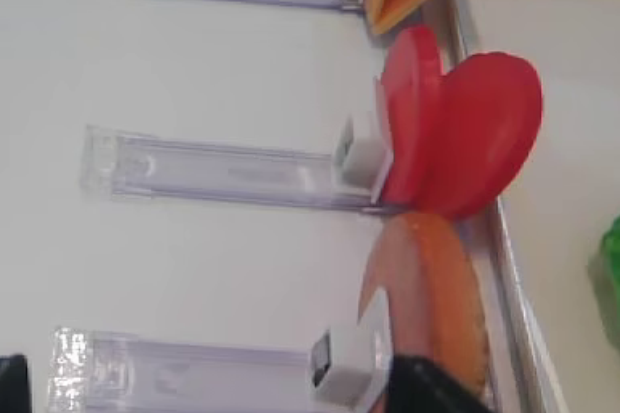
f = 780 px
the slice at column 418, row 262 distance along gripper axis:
13.3 cm
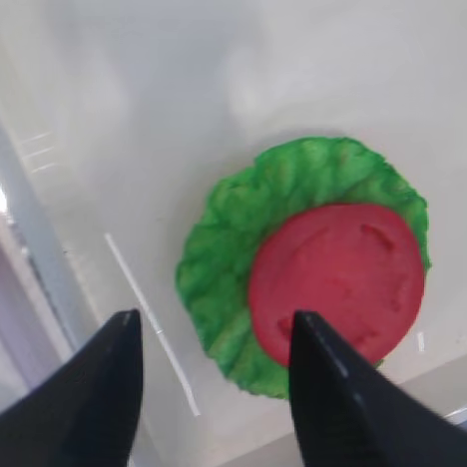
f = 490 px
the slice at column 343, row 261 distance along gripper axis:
8.7 cm
